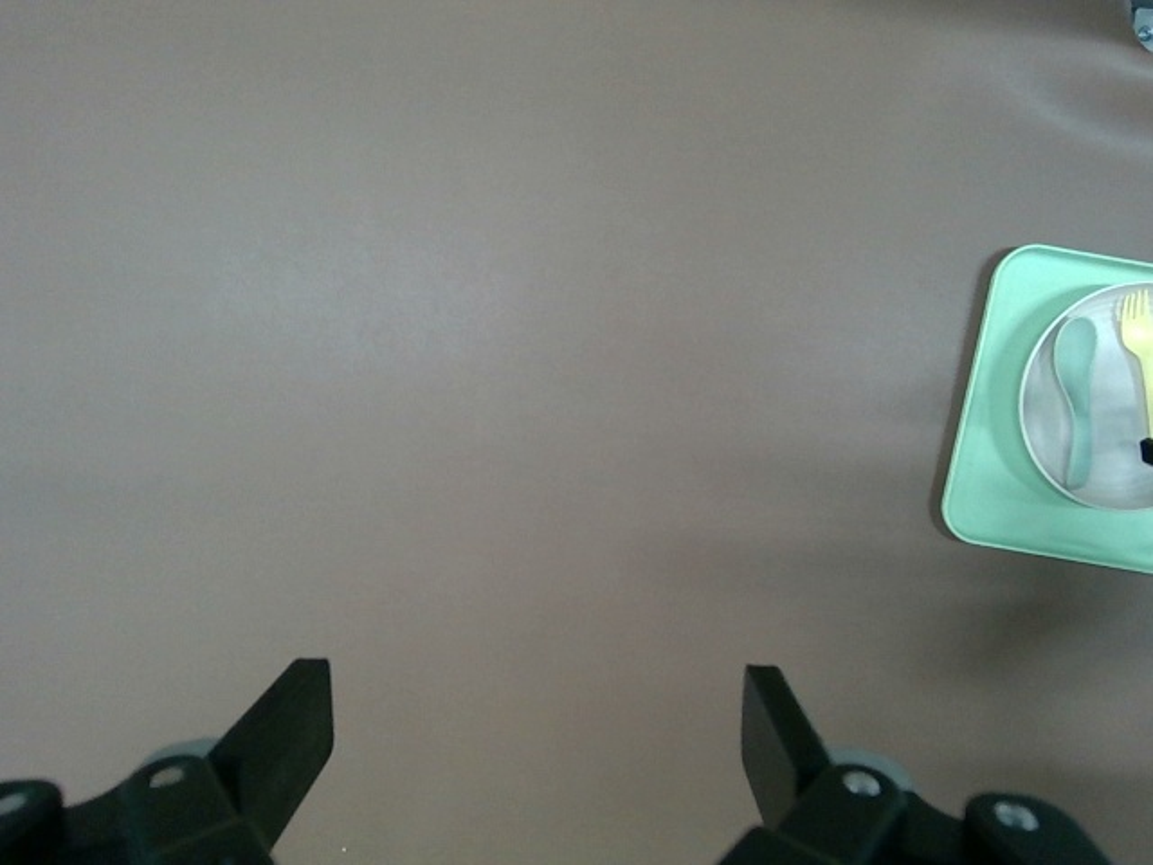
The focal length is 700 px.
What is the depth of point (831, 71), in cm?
59.5
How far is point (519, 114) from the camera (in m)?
0.601
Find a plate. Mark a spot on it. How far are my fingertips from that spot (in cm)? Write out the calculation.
Where the fingertips would meet: at (538, 704), depth ≈ 16.4 cm
Plate: at (1119, 485), depth ≈ 61.1 cm
Ahead = object depth - fingertip depth = 61.1 - 16.4 = 44.7 cm
Right of the fingertips ≈ 48.5 cm
Down from the fingertips ≈ -2.2 cm
Distance = sqrt(ahead^2 + right^2 + down^2) = sqrt(44.7^2 + 48.5^2 + (-2.2)^2) = 66.0 cm
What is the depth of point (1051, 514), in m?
0.623
